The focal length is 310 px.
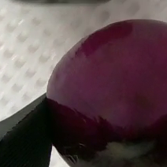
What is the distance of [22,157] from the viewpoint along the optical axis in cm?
11.3

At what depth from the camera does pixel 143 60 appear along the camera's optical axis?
11.5cm

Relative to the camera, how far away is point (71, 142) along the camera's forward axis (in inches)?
5.11

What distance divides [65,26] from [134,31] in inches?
3.61

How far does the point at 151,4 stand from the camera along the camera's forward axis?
18.4 cm

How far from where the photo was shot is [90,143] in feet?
0.40

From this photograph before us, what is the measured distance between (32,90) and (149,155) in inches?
5.33

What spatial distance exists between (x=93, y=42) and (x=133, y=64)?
0.067 feet

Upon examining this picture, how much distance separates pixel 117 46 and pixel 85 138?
0.04 meters

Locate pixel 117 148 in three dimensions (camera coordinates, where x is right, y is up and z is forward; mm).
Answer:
(13, -25, 118)

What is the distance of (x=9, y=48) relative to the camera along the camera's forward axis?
225 millimetres

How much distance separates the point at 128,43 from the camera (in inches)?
4.67

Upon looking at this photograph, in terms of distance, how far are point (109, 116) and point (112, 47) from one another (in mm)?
27

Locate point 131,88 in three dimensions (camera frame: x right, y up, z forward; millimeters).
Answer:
(18, -1, 114)

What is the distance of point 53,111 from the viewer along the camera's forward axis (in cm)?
13.5

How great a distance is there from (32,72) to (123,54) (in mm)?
122

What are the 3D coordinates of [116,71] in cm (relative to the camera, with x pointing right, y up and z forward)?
(1.3, 0.5, 11.7)

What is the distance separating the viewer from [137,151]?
116 millimetres
